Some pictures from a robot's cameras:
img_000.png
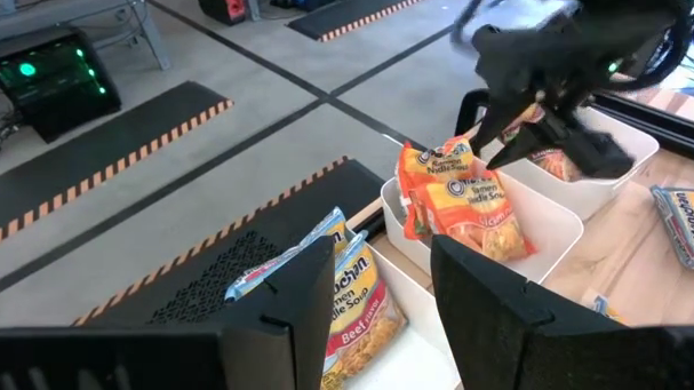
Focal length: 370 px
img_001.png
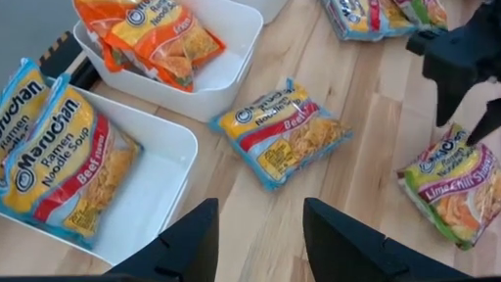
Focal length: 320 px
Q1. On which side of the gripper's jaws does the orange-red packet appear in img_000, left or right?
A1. right

